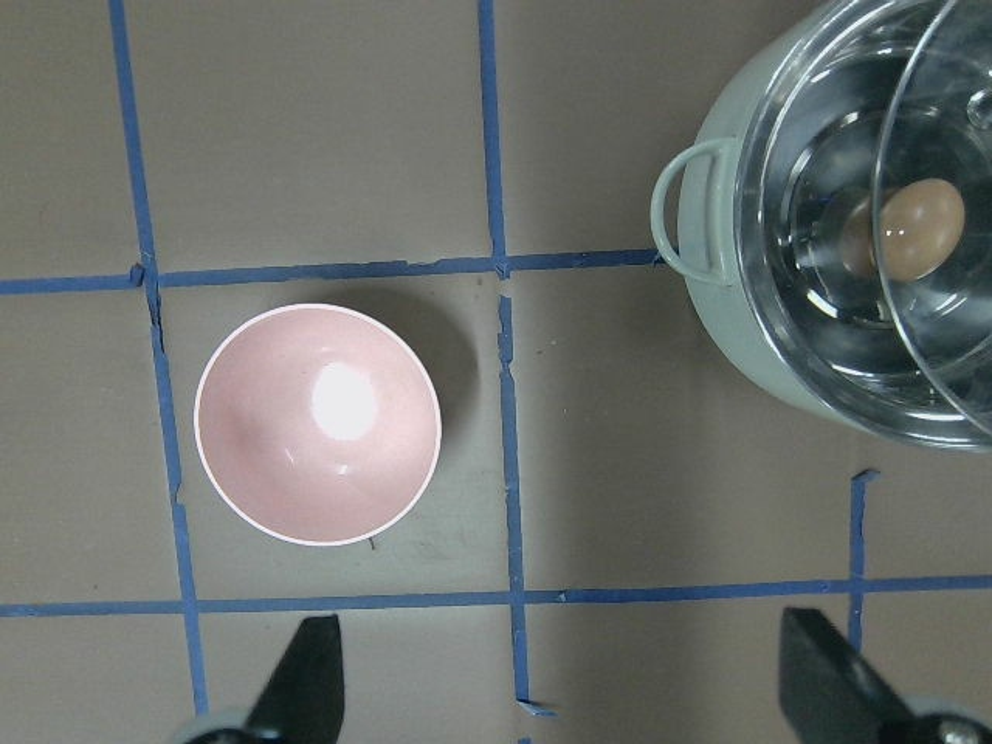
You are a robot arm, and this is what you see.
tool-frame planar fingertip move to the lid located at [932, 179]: right by 8.8 inches, up by 5.4 inches
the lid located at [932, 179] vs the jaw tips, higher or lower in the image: higher
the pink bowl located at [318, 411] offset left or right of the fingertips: left by 5.5 inches
